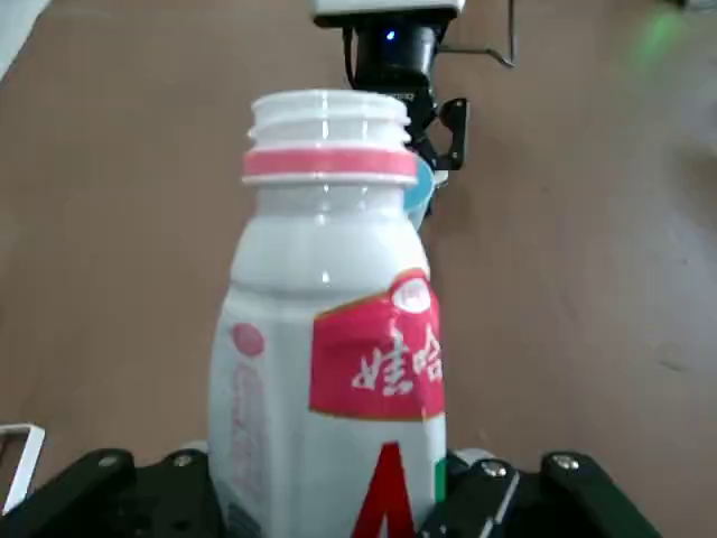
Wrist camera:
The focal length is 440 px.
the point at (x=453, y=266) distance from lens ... 409 mm
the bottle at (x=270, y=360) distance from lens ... 85 mm
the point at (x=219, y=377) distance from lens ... 95 mm
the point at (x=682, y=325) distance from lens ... 379 mm
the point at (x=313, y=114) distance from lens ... 88 mm
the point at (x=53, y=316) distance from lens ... 371 mm
